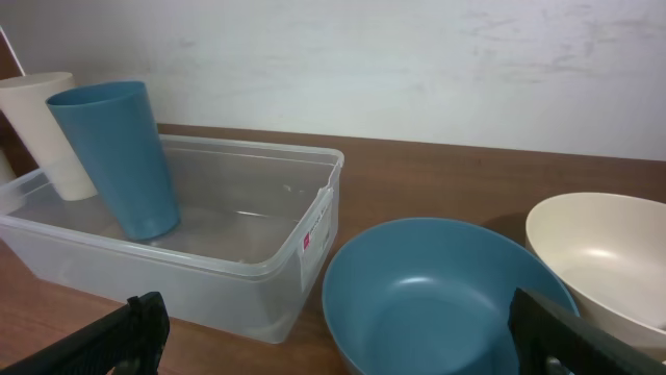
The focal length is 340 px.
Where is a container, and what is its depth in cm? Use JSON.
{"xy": [232, 267], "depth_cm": 22.5}
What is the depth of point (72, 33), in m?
0.727
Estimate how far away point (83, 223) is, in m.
0.396
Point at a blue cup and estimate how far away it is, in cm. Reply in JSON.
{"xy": [102, 114], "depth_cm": 31.4}
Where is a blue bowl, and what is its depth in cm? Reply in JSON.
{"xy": [424, 279], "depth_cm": 31.2}
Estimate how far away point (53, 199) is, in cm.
36.3
